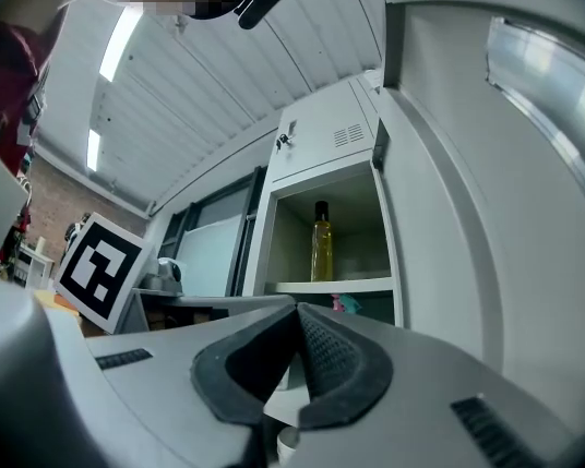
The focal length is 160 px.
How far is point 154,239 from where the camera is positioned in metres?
2.867

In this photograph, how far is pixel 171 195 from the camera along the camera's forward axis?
107.95 inches

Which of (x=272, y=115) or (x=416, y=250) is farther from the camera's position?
(x=272, y=115)

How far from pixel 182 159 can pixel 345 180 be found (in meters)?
2.827

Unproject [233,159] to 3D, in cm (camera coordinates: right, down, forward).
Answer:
(-73.8, -90.6, 185.4)

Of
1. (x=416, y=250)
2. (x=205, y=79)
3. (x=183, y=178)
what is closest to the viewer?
(x=416, y=250)

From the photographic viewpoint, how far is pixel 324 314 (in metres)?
0.092

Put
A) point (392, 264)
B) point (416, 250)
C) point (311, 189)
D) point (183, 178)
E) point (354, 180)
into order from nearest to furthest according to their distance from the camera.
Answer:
point (416, 250) → point (392, 264) → point (354, 180) → point (311, 189) → point (183, 178)

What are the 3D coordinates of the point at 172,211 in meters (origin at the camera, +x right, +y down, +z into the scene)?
(-2.658, -0.475, 3.197)

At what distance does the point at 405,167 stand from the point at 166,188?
396.9 centimetres

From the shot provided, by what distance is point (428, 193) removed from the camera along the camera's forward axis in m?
0.111

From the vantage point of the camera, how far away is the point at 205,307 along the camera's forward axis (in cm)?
10.5

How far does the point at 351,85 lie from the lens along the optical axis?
420mm

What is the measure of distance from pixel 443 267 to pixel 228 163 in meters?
2.232

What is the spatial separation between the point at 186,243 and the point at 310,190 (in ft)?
8.886

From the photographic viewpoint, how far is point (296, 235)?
475 mm

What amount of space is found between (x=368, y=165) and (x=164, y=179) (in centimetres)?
362.9

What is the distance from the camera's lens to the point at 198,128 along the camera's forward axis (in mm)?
1697

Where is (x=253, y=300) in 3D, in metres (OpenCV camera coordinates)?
(-0.031, 0.054, 0.127)

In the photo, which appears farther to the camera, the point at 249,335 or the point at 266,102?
the point at 266,102

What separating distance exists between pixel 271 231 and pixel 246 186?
6.274 feet

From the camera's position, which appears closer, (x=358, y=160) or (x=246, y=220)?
(x=358, y=160)

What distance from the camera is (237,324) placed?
8.0 cm
